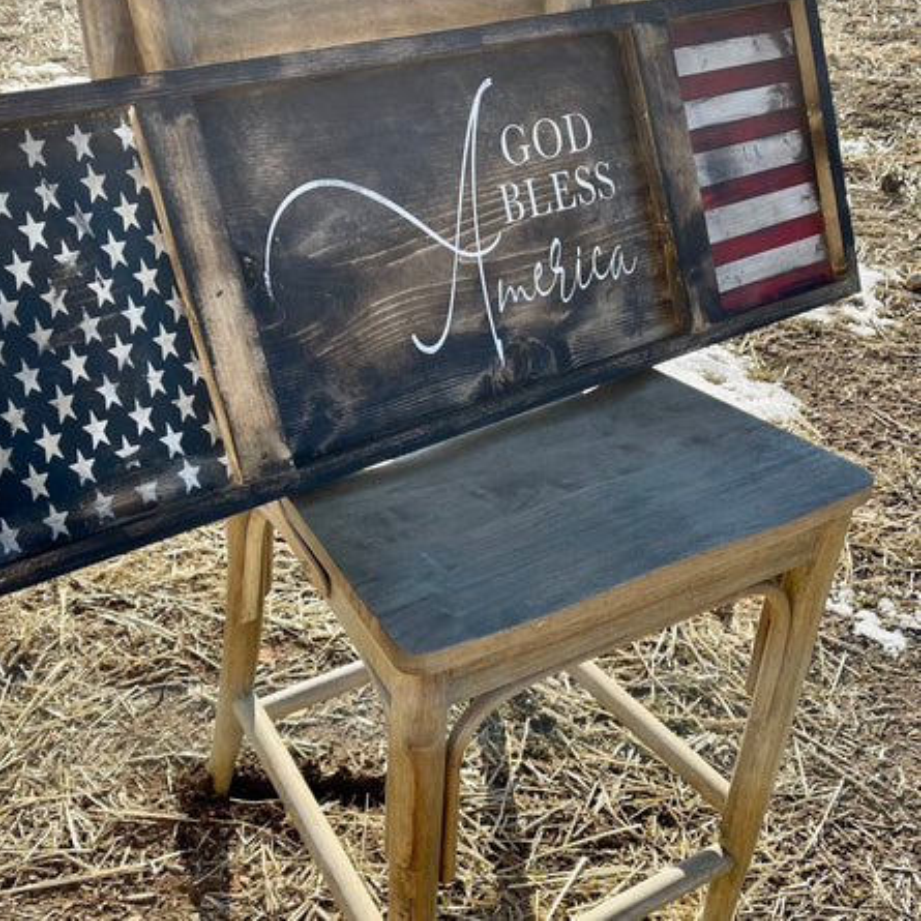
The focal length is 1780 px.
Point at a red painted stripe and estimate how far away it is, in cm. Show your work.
Location: (731, 25)
Edge pixels: (671, 34), (789, 13)
Span in pixels = √((789 - 671)² + (34 - 13)²) = 120 px
True span ≈ 9.6 cm
Depth = focal length · true span / span in pixels = 1780 · 9.6 / 120 = 142.4 cm
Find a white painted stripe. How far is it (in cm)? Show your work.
Location: (733, 52)
Edge pixels: (677, 63), (793, 40)
Span in pixels = √((793 - 677)² + (63 - 40)²) = 118 px
True span ≈ 9.5 cm
Depth = focal length · true span / span in pixels = 1780 · 9.5 / 118 = 143.3 cm
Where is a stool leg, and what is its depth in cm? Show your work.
Location: (773, 717)
Edge pixels: (715, 919), (830, 522)
Span in pixels = √((830 - 715)² + (919 - 522)²) = 413 px
True span ≈ 31.6 cm
Depth = focal length · true span / span in pixels = 1780 · 31.6 / 413 = 136.2 cm
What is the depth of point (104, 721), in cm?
163.7
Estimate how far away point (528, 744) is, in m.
1.644
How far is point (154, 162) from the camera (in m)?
1.196
